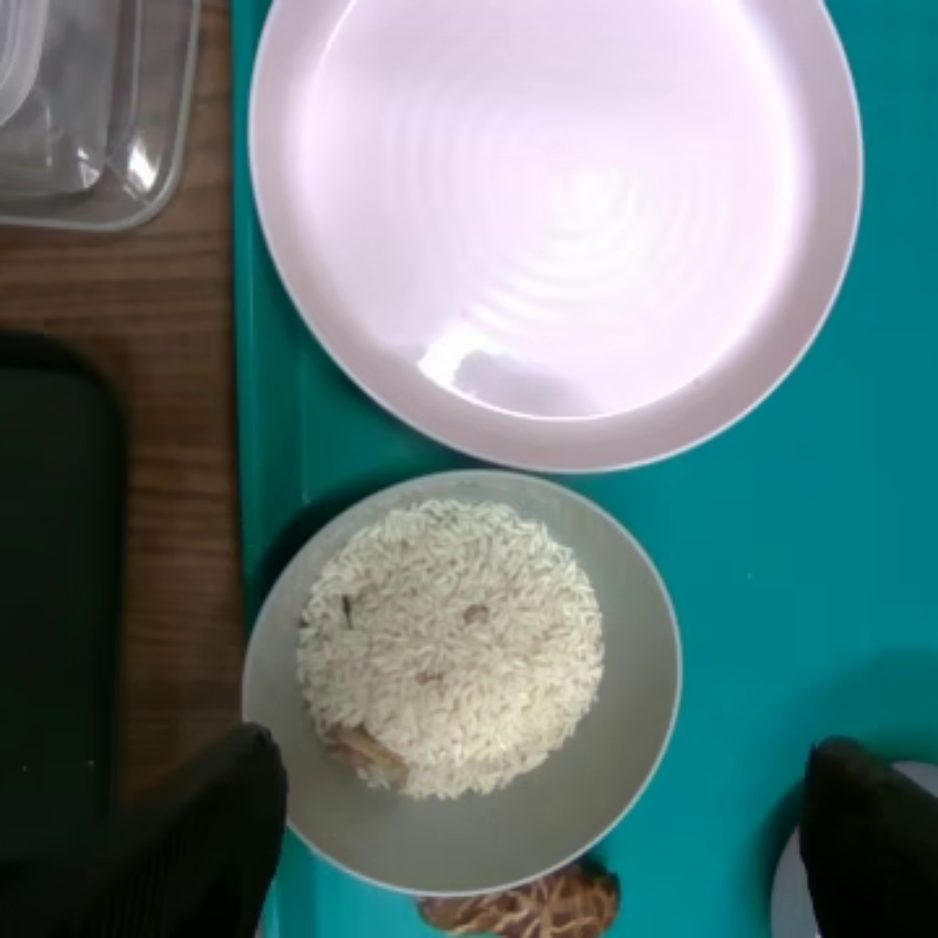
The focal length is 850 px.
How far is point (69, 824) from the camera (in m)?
0.26
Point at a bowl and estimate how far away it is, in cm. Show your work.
Location: (558, 173)
Edges: (267, 235), (853, 235)
Apparent span = 853 - 267 = 586 px
Actual span ≈ 18.0 cm
Depth = focal length × actual span / apparent span = 850 × 18.0 / 586 = 26.1 cm
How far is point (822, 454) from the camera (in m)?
0.30
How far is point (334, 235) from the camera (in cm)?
24.8
